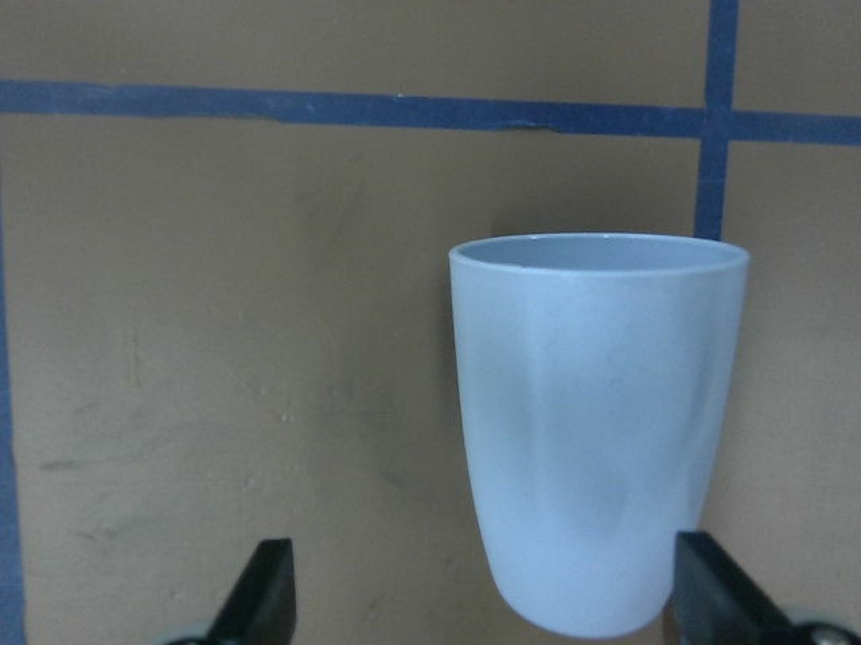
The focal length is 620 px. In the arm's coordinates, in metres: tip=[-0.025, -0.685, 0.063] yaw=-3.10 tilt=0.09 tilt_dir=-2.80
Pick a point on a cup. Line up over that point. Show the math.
Cup: at (596, 336)
Where the gripper would land: (453, 476)
Gap right in the image ≈ 0.023 m
Gap up in the image ≈ 0.056 m
Image right, in the arm's axes = (cos(yaw), sin(yaw)) = (cos(-3.10), sin(-3.10)) = (-0.999, -0.042)
Image up, in the arm's axes = (-sin(yaw), cos(yaw)) = (0.042, -0.999)
Move = gap right · image right + gap up · image up = 0.023 · (-0.999, -0.042) + 0.056 · (0.042, -0.999) = (-0.021, -0.057) m
New position = tip + move = (-0.025, -0.685) + (-0.021, -0.057) = (-0.046, -0.742) m
Distance to move = √((-0.021)² + (-0.057)²) = 0.061 m
Lined up already (within 0.02 m)? 0.061 ≥ 0.02, so no
